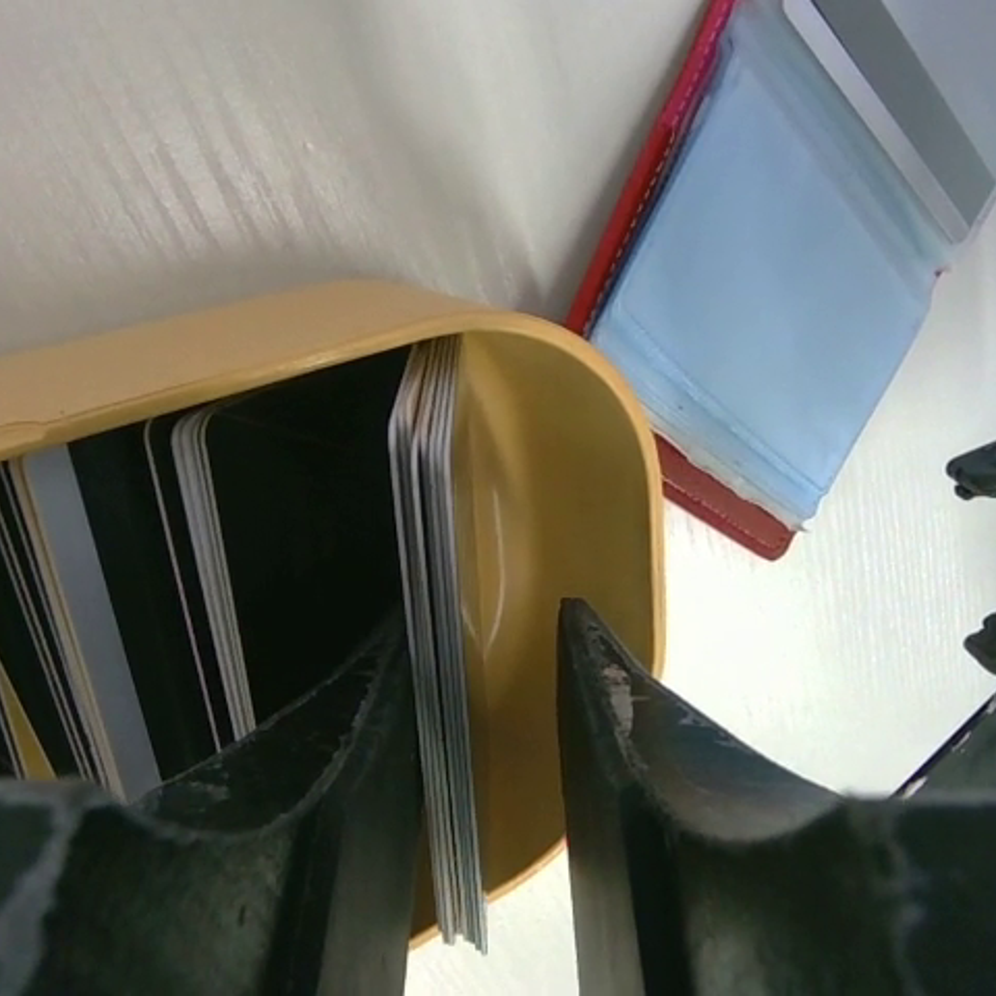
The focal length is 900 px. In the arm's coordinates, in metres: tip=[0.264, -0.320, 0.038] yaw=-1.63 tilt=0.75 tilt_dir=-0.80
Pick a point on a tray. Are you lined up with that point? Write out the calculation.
Tray: at (542, 478)
Going straight down, the gripper lands at: (456, 587)
Gap right in the image ≈ 0.016 m
Gap up in the image ≈ 0.018 m
Image right, in the arm's axes = (cos(yaw), sin(yaw)) = (cos(-1.63), sin(-1.63)) = (-0.059, -0.998)
Image up, in the arm's axes = (-sin(yaw), cos(yaw)) = (0.998, -0.059)
Move = gap right × image right + gap up × image up = 0.016 × (-0.059, -0.998) + 0.018 × (0.998, -0.059) = (0.017, -0.017) m
New position = tip + move = (0.264, -0.320) + (0.017, -0.017) = (0.281, -0.337) m
Distance to move = √(0.017² + (-0.017)²) = 0.024 m
Lined up (within 0.02 m)? 0.024 ≥ 0.02, so no
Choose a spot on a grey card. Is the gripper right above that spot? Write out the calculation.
Grey card: at (936, 84)
Going straight down, the gripper lands at: (456, 587)
Gap right in the image ≈ 0.128 m
Gap up in the image ≈ 0.087 m
Image right, in the arm's axes = (cos(yaw), sin(yaw)) = (cos(-1.63), sin(-1.63)) = (-0.059, -0.998)
Image up, in the arm's axes = (-sin(yaw), cos(yaw)) = (0.998, -0.059)
Move = gap right × image right + gap up × image up = 0.128 × (-0.059, -0.998) + 0.087 × (0.998, -0.059) = (0.079, -0.133) m
New position = tip + move = (0.264, -0.320) + (0.079, -0.133) = (0.343, -0.453) m
Distance to move = √(0.079² + (-0.133)²) = 0.155 m
Lined up (within 0.02 m)? 0.155 ≥ 0.02, so no
